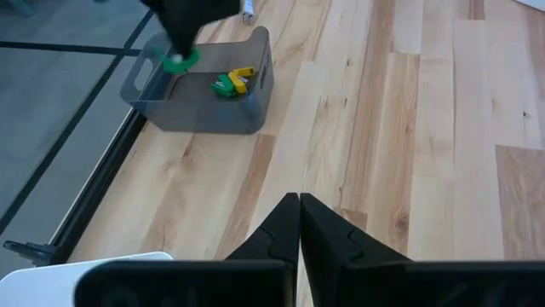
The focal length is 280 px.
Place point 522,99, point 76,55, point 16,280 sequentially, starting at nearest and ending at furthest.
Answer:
point 16,280, point 522,99, point 76,55

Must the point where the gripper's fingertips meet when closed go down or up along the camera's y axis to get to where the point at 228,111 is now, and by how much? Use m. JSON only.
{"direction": "up", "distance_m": 0.077}

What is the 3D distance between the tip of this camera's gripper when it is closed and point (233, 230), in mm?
243

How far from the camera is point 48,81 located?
80.63 inches

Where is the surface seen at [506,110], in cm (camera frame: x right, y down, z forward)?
(29.1, -5.7, 34.2)

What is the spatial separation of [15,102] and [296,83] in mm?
2492

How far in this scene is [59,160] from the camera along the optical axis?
1626 millimetres

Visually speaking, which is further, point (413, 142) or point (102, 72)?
point (102, 72)

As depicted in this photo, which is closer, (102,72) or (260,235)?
(260,235)

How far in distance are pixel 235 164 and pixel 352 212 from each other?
0.17 m

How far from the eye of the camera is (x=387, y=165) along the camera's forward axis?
337 millimetres

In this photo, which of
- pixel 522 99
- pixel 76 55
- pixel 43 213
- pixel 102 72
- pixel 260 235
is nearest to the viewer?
pixel 260 235

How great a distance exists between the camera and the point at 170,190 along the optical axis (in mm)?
379

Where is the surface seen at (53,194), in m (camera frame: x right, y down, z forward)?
(-1.222, 0.213, 1.508)

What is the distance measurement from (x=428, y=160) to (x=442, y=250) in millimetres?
104

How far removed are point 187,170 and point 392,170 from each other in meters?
0.27

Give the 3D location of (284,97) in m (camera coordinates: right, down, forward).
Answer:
(0.016, -0.089, 0.420)

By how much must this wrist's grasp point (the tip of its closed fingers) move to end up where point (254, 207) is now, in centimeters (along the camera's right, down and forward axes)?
(-3.5, 4.5, 23.4)

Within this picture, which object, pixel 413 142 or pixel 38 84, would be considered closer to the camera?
pixel 413 142

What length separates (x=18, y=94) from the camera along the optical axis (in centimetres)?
204.1

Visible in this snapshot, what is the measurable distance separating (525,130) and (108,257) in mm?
536

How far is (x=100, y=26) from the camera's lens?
7.516 ft

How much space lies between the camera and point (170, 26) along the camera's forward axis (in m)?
0.29

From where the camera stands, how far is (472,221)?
289 mm

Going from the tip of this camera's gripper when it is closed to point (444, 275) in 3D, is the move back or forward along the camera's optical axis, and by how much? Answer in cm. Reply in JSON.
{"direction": "back", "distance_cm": 7.4}

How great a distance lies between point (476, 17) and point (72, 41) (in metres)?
2.80

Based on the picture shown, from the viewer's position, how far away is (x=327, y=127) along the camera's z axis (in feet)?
1.25
